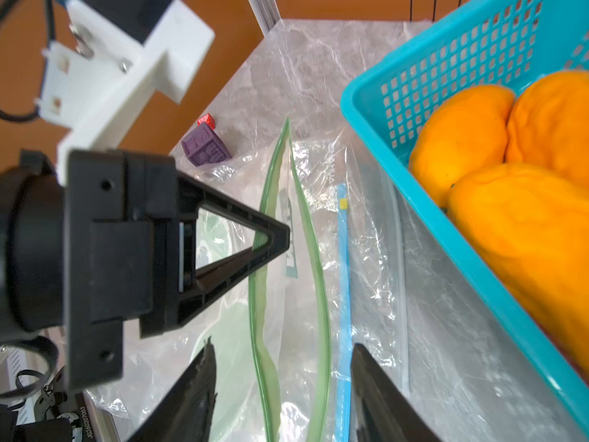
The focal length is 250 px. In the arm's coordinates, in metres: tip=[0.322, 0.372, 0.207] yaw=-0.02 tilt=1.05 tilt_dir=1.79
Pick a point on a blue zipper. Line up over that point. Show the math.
Blue zipper: pixel (343, 268)
Spot straight below the gripper: (357, 368)
Gap right in the picture ~ -0.002 m
Gap up in the picture ~ 0.092 m
Picture right, in the arm's axes = (cos(yaw), sin(yaw)) = (cos(-0.02), sin(-0.02)) = (1.000, -0.020)
Picture up, in the arm's axes = (-sin(yaw), cos(yaw)) = (0.020, 1.000)
Move = gap right * picture right + gap up * picture up = -0.002 * (1.000, -0.020) + 0.092 * (0.020, 1.000) = (0.000, 0.092) m
Target = tip + move = (0.322, 0.372) + (0.000, 0.092) = (0.322, 0.464) m
Distance to move = sqrt(0.000**2 + 0.092**2) = 0.092 m
Lined up before moving (within 0.02 m)? 0.092 >= 0.02, so no
